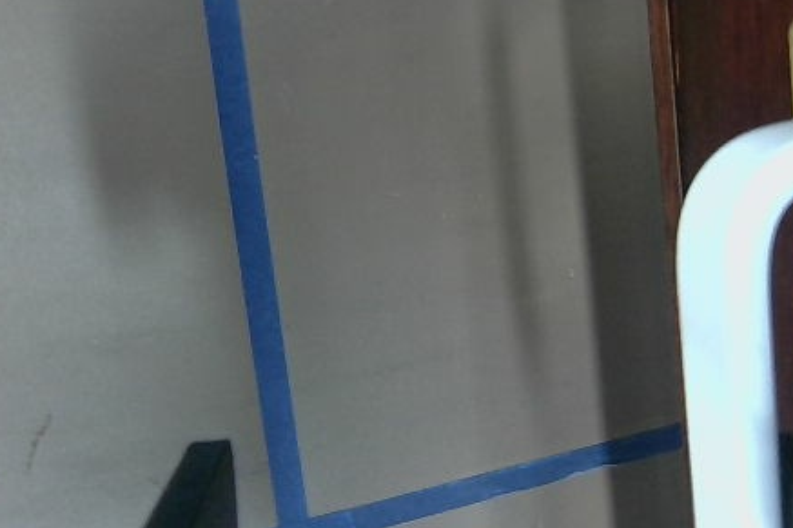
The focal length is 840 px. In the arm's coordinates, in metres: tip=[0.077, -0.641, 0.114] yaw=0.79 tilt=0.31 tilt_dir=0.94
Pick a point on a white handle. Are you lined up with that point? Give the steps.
White handle: pixel (743, 191)
Going straight down, the gripper lands at: (350, 311)
Offset right in the picture ≈ 0.033 m
Offset up in the picture ≈ 0.052 m
Picture right, in the arm's axes = (cos(yaw), sin(yaw)) = (cos(0.79), sin(0.79)) = (0.704, 0.710)
Picture up, in the arm's axes = (-sin(yaw), cos(yaw)) = (-0.710, 0.704)
Move = offset right · picture right + offset up · picture up = 0.033 · (0.704, 0.710) + 0.052 · (-0.710, 0.704) = (-0.014, 0.060) m
Goal = tip + move = (0.077, -0.641) + (-0.014, 0.060) = (0.063, -0.581) m
Distance to move = √((-0.014)² + 0.060²) = 0.062 m
Lined up (within 0.02 m)? 0.062 ≥ 0.02, so no
